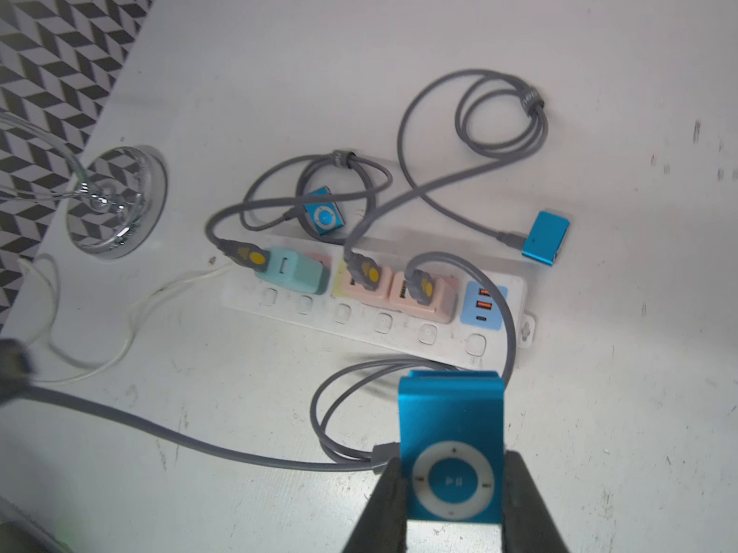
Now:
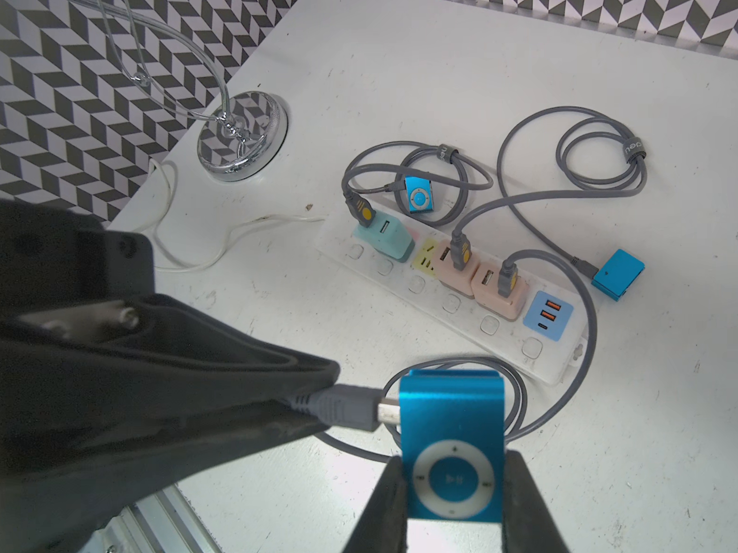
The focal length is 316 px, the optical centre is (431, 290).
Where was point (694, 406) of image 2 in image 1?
[649, 350]
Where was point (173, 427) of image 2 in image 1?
moved
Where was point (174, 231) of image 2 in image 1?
[70, 332]
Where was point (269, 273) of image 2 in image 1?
[188, 347]
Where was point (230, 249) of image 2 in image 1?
[139, 333]
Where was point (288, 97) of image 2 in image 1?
[158, 144]
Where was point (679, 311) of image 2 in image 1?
[613, 257]
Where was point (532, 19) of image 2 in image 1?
out of view
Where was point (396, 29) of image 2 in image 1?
[259, 35]
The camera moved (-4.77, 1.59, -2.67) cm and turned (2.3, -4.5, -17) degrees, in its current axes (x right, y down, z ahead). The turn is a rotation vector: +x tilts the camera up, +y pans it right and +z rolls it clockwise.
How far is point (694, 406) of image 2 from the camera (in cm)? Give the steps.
Same point in image 1: (649, 350)
Lens distortion: small, but non-square pixels can throw off triangulation
Depth by eye ≈ 26.4 cm
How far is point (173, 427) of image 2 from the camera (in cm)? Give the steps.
Same point in image 1: it moved, so can't triangulate
Depth by eye ≈ 8.6 cm
